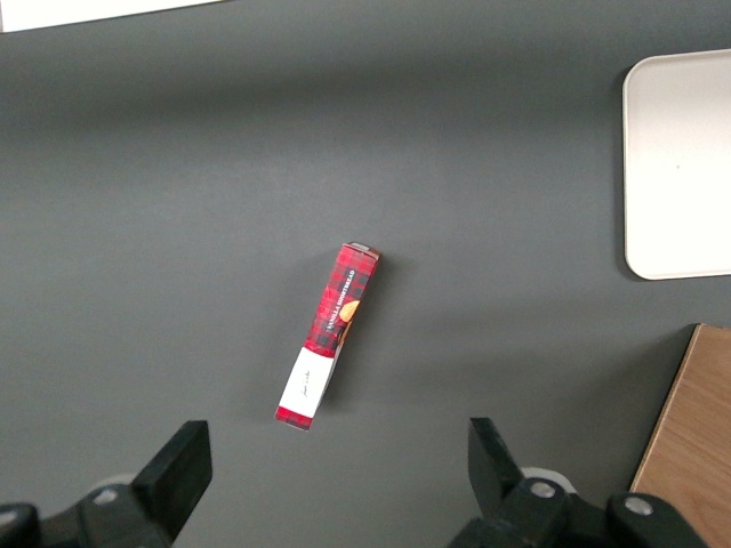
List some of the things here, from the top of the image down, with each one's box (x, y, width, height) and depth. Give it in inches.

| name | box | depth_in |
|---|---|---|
| white tray | [624, 50, 107, 230] | 20.0 |
| red plaid box | [275, 242, 105, 188] | 18.5 |
| brown wooden box | [632, 324, 99, 224] | 19.6 |

